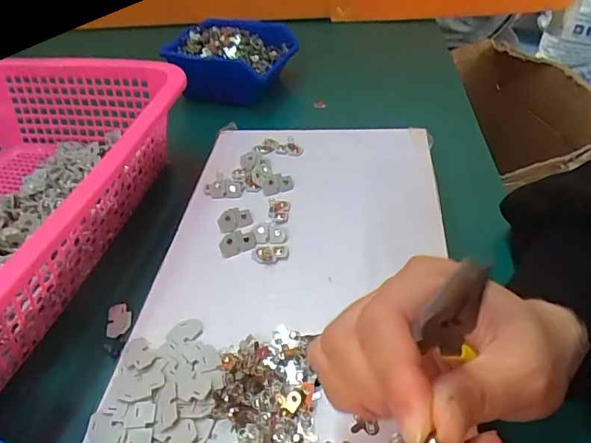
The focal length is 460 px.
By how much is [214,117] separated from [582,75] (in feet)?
3.775

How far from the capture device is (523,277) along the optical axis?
0.977 feet

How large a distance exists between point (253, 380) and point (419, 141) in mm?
283

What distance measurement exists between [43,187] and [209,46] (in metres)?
0.244

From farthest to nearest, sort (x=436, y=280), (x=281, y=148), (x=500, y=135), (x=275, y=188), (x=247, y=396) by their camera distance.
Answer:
(x=500, y=135) → (x=281, y=148) → (x=275, y=188) → (x=247, y=396) → (x=436, y=280)

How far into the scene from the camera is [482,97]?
1.074 metres

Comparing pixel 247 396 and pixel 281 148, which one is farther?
pixel 281 148

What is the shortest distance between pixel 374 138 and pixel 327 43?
1.144 ft

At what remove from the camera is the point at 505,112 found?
0.995 m

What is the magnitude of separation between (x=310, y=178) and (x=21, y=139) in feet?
1.091

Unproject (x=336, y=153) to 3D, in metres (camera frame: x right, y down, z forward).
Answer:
(0.037, -0.060, 0.411)

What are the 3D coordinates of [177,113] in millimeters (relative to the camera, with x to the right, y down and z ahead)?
(-156, -143, 612)

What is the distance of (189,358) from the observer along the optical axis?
277 millimetres

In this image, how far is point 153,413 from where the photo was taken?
25.2cm

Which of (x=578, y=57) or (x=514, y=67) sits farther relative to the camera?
(x=578, y=57)

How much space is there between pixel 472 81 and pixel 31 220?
96.7cm

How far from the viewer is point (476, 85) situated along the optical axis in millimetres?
1054

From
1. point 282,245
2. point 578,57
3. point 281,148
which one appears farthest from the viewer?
point 578,57

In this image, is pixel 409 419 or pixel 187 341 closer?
pixel 409 419

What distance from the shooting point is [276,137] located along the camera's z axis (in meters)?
0.450

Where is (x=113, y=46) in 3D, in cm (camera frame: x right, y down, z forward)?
(-33.0, -31.8, 84.1)

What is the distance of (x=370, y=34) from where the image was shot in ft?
2.365

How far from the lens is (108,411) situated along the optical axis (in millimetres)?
256
